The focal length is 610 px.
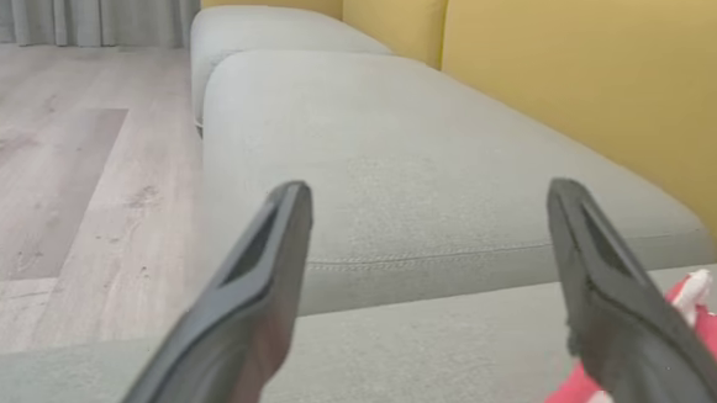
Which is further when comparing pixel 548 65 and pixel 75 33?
pixel 75 33

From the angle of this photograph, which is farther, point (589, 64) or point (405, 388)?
point (589, 64)

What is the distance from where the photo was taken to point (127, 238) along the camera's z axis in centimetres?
128.4

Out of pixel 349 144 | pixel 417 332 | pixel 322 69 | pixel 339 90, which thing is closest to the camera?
pixel 417 332

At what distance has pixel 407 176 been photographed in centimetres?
68.6

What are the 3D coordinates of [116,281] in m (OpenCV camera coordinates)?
(-0.424, 0.140, 1.133)

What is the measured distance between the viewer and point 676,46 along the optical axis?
0.787m

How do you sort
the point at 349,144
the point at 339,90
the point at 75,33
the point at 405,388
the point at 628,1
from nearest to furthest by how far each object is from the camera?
the point at 405,388 → the point at 349,144 → the point at 628,1 → the point at 339,90 → the point at 75,33

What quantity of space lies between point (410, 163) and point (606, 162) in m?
0.310

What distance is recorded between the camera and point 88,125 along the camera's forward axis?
1.985 meters

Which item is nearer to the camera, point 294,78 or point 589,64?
point 589,64

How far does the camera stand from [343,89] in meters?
1.059

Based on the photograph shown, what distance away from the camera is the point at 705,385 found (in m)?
0.066

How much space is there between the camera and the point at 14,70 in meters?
2.639

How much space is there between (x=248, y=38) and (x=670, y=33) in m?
1.183

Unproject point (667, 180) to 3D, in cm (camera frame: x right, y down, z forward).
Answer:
(43.5, -2.8, 80.9)

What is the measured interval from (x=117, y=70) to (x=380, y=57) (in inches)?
66.54

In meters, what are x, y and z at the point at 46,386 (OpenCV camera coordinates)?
(-0.162, 0.096, 0.339)

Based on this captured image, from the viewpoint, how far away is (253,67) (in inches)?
51.16

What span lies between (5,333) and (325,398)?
846 mm

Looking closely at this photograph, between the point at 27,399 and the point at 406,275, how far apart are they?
328 millimetres

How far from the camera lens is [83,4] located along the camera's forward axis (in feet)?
10.465

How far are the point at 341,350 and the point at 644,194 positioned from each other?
52.7 cm
